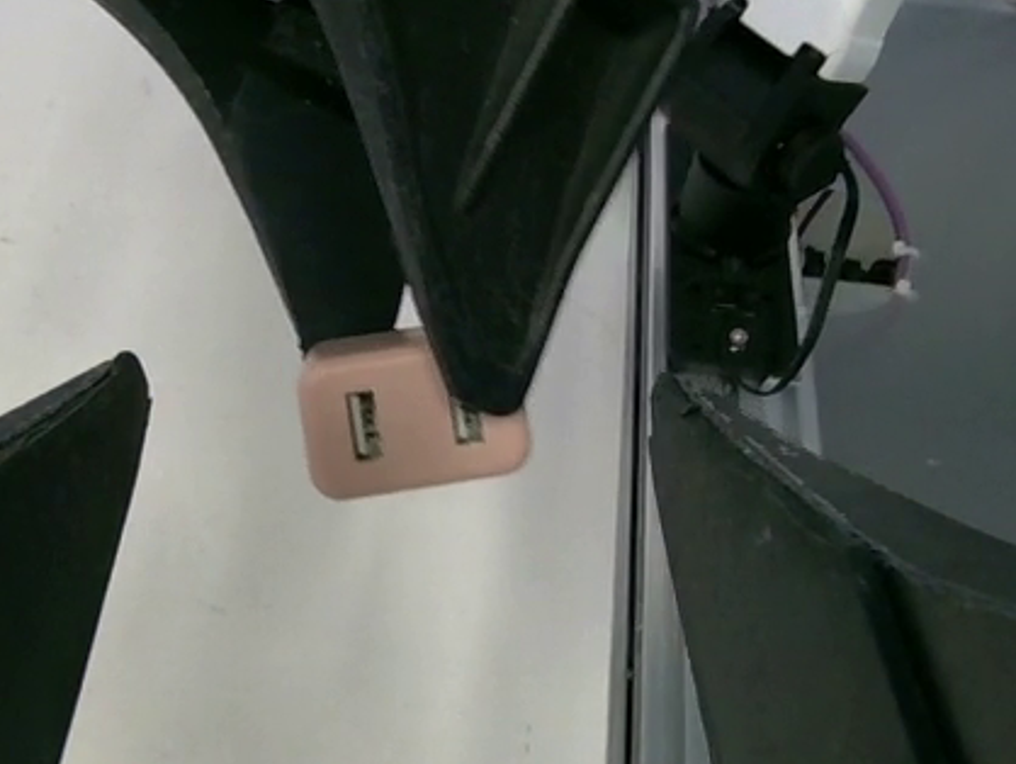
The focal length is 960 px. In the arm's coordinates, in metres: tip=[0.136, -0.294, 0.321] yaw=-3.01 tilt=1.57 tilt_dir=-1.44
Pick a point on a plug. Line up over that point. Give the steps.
Plug: at (385, 429)
Spot straight below the gripper: (403, 466)
Offset right in the image ≈ -0.003 m
Offset up in the image ≈ 0.004 m
Image right, in the arm's axes = (cos(yaw), sin(yaw)) = (cos(-3.01), sin(-3.01)) = (-0.991, -0.131)
Image up, in the arm's axes = (-sin(yaw), cos(yaw)) = (0.131, -0.991)
Move = offset right · image right + offset up · image up = -0.003 · (-0.991, -0.131) + 0.004 · (0.131, -0.991) = (0.003, -0.004) m
Target = tip + move = (0.136, -0.294) + (0.003, -0.004) = (0.139, -0.298) m
Distance to move = √(0.003² + (-0.004)²) = 0.005 m
Lined up before moving (within 0.02 m)? 0.005 < 0.02, so yes
